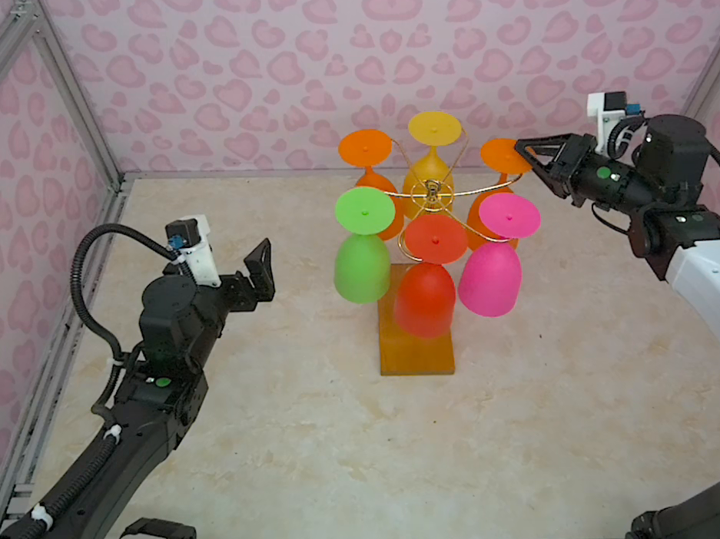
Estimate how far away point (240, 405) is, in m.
0.915
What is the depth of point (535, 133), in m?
1.198
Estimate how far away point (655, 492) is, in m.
0.826
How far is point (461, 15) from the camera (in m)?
0.997
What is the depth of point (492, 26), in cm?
101.7
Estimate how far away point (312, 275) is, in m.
1.068
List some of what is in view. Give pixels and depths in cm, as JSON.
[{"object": "red wine glass", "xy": [426, 289], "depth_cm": 74.0}, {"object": "amber wooden rack base", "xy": [399, 352], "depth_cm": 94.1}, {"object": "green wine glass", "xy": [363, 254], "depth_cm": 77.1}, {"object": "aluminium diagonal frame bar", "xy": [13, 28], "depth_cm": 88.8}, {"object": "yellow wine glass", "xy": [429, 189], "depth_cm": 75.5}]
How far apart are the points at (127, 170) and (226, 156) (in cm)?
22.6
